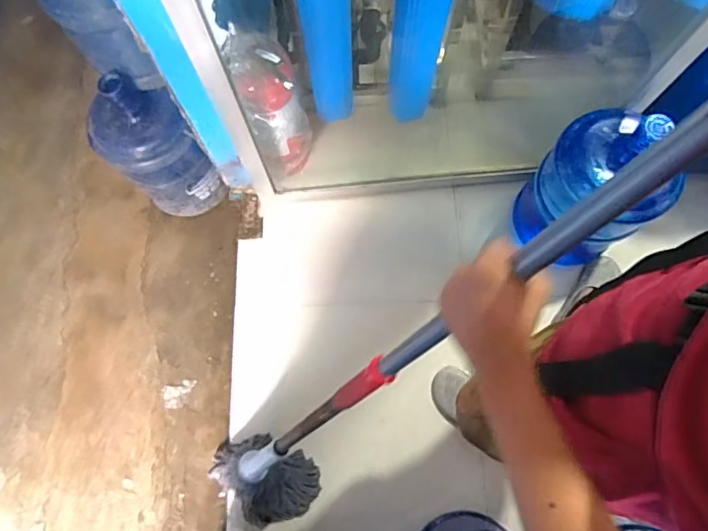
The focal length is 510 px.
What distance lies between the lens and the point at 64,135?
1.454 m

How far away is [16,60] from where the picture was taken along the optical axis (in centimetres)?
153.2

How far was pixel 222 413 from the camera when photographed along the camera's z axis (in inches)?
50.03

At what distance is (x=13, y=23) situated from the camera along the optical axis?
1.493 metres

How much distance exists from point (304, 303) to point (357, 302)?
13.3cm

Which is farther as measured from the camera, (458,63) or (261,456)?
(458,63)

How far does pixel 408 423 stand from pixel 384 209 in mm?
542

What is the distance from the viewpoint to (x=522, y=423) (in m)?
0.392

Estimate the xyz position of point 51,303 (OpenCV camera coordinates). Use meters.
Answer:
(-0.800, 0.099, 1.326)

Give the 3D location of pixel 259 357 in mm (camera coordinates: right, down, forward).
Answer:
(-233, 224, 1246)

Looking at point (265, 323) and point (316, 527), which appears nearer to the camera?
point (316, 527)

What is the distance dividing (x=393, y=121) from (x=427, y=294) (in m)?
0.497

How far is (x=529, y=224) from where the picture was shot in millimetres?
1267

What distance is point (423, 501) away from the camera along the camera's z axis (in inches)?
46.03

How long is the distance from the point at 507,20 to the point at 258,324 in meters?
1.096

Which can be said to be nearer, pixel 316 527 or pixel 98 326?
pixel 316 527

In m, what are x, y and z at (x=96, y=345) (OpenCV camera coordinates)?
(-0.667, 0.204, 1.308)

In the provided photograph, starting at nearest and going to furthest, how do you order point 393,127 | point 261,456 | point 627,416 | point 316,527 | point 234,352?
point 627,416
point 261,456
point 316,527
point 234,352
point 393,127

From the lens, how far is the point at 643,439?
0.373 meters

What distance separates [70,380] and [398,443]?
2.750 feet

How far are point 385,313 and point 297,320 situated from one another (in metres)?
0.223

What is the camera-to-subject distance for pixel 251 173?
4.020ft

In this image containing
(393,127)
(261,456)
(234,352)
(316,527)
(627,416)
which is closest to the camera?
(627,416)
